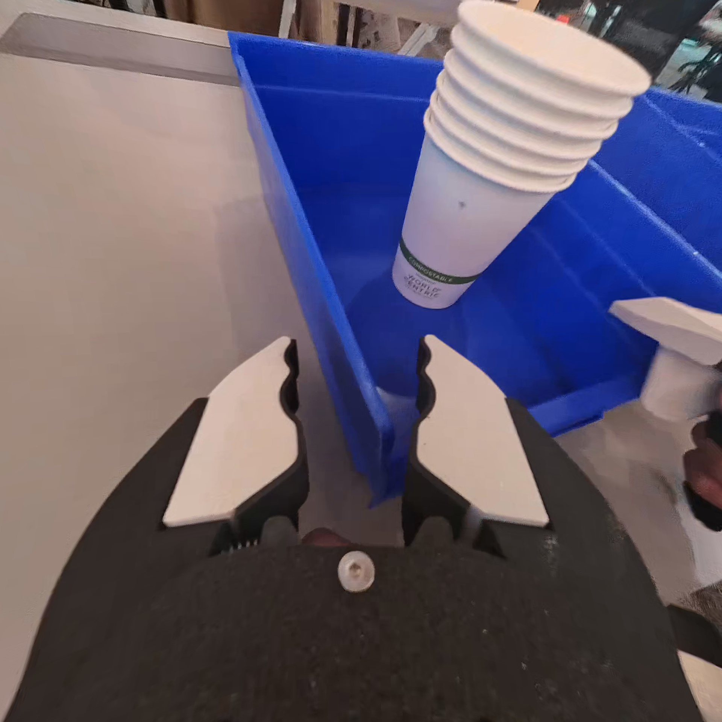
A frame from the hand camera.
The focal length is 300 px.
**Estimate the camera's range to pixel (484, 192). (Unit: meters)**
About 0.155 m.

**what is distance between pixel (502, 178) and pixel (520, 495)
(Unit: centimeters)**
About 14.5 cm.

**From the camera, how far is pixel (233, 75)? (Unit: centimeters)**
About 38.9 cm.

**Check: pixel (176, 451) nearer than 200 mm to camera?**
Yes.

